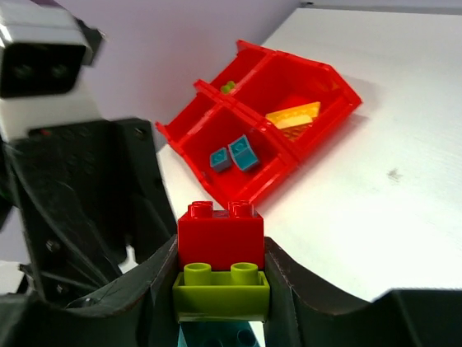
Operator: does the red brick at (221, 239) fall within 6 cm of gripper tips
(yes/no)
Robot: yes
